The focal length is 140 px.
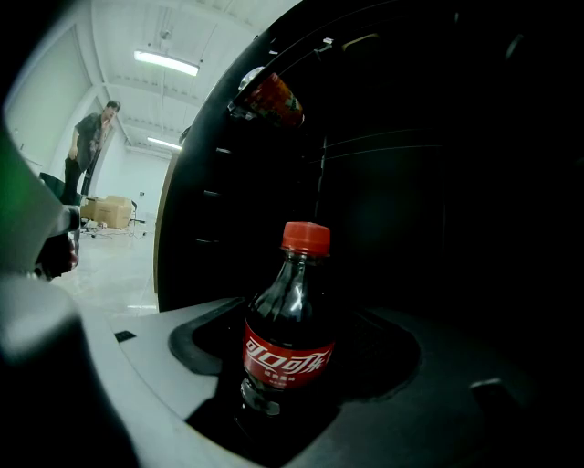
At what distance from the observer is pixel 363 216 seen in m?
0.262

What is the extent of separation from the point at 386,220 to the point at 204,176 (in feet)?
1.030

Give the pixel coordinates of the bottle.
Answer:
(287, 352)

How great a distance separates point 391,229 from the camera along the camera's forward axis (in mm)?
220

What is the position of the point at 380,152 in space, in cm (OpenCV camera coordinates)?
(18.3, -17.2, 23.7)

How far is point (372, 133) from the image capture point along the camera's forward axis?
0.250 metres

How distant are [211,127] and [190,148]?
0.050m

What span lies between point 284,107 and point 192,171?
0.174 meters

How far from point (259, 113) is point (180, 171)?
0.152 m

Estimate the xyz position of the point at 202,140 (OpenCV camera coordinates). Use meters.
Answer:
(-0.136, -0.137, 0.158)

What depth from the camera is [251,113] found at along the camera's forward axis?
0.185m

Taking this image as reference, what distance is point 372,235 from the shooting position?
24.5cm

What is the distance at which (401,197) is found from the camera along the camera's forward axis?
0.208 m

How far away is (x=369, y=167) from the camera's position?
0.258 m

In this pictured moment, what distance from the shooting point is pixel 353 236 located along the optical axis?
10.82 inches
